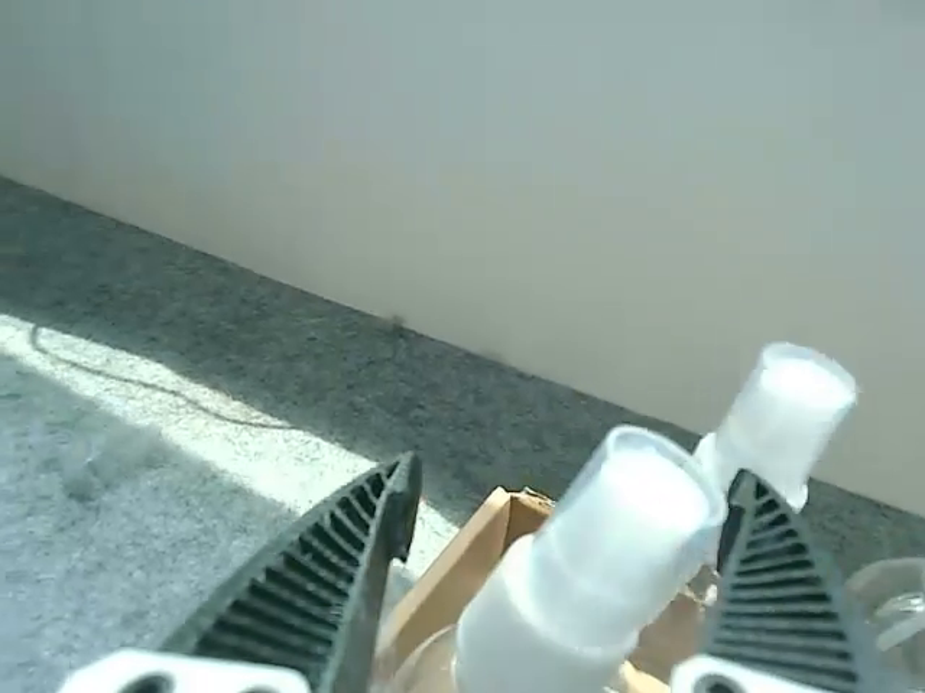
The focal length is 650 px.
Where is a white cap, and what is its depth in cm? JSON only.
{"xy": [798, 396], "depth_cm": 11.2}
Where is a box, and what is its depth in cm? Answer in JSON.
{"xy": [509, 516], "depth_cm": 22.6}
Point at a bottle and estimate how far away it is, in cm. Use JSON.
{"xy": [554, 621], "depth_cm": 8.6}
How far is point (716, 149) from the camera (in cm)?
26.8
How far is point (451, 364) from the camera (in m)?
0.35
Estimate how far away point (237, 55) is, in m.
0.34
